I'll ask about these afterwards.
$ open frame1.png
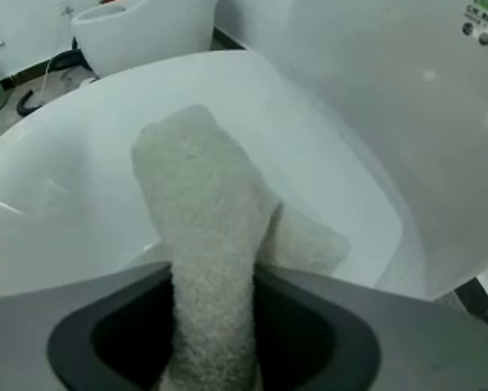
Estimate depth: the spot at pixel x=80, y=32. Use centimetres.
65.0 centimetres
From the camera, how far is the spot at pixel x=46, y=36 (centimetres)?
99.6 centimetres
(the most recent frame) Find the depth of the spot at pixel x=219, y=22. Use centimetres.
116.7 centimetres
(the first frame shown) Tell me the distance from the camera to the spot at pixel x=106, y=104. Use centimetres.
24.3 centimetres
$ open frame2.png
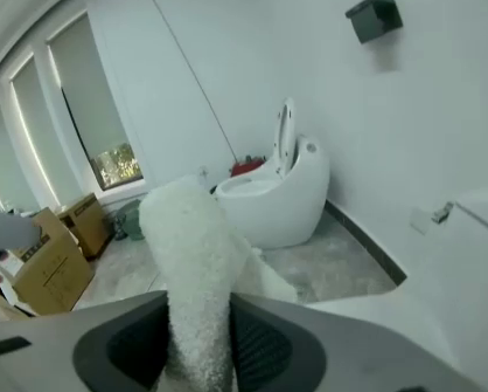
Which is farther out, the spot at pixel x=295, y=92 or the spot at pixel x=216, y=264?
The spot at pixel x=295, y=92
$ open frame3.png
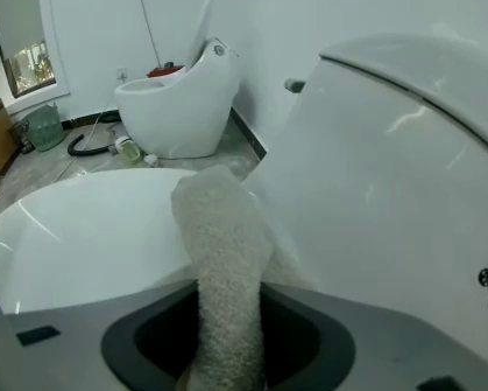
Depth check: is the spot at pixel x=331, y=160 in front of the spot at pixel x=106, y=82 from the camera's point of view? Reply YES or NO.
YES
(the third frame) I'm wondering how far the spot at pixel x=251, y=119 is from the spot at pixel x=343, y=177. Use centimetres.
111.7 centimetres
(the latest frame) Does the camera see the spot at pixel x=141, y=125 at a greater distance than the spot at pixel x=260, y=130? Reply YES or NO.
NO
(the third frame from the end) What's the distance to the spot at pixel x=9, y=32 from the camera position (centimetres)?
82.8 centimetres
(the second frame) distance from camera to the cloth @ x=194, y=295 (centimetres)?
8.9 centimetres
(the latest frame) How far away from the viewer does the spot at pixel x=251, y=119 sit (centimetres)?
114.3 centimetres
